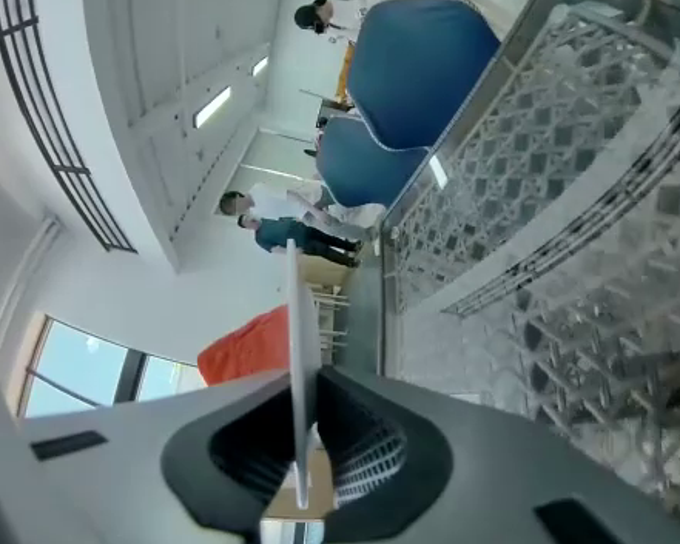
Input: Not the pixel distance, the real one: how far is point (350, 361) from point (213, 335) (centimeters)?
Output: 188.9 centimeters.
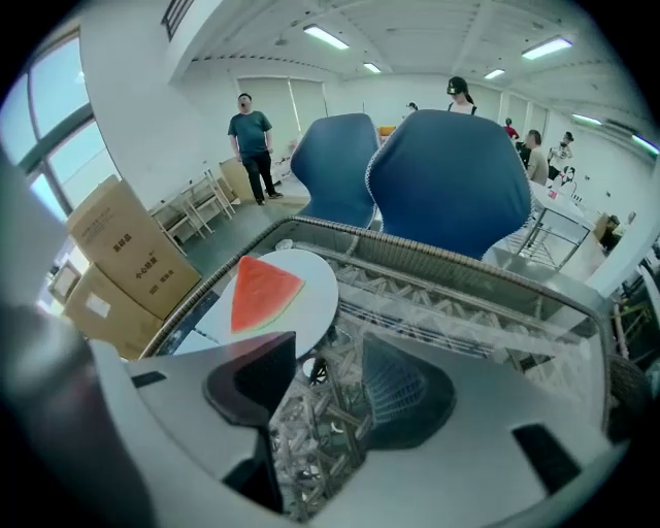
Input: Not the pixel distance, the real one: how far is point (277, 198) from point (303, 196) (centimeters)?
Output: 41.9 centimeters.
